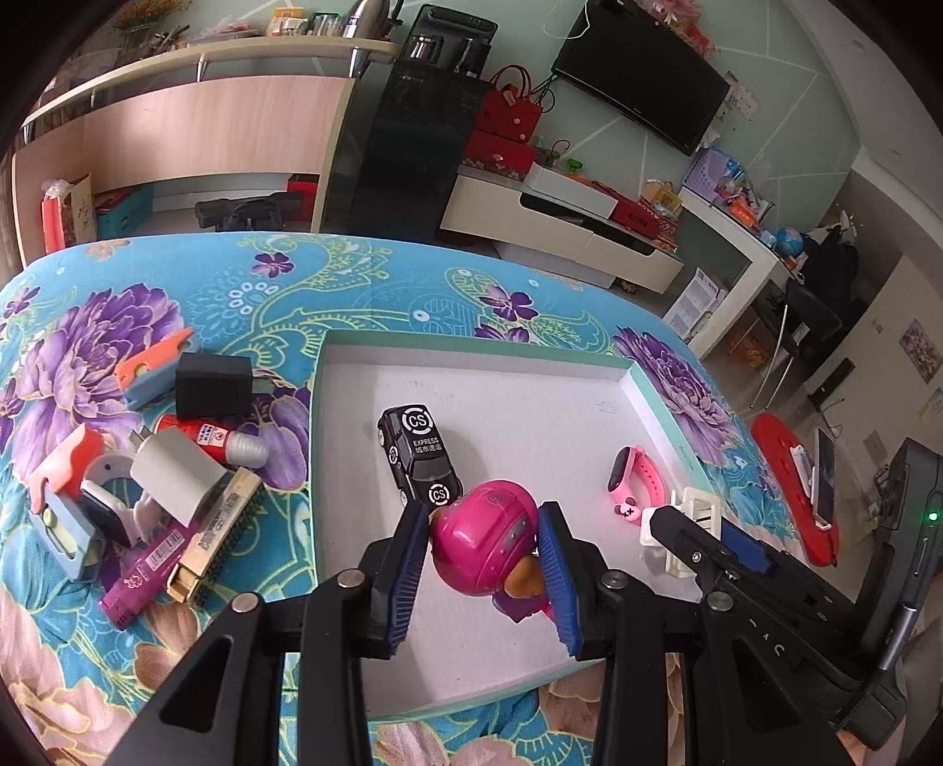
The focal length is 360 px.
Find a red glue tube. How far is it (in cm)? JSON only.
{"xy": [230, 448], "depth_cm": 16.9}
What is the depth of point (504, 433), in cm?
26.1
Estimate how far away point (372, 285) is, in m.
0.315
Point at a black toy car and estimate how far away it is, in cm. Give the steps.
Pixel: (411, 440)
Opposite edges: (391, 467), (444, 446)
Size in the image = √((444 - 391)² + (467 - 446)²) = 57 px
Real size ≈ 3.3 cm
Depth = focal length × real size / size in the image = 360 × 3.3 / 57 = 20.8 cm
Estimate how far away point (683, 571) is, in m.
0.168
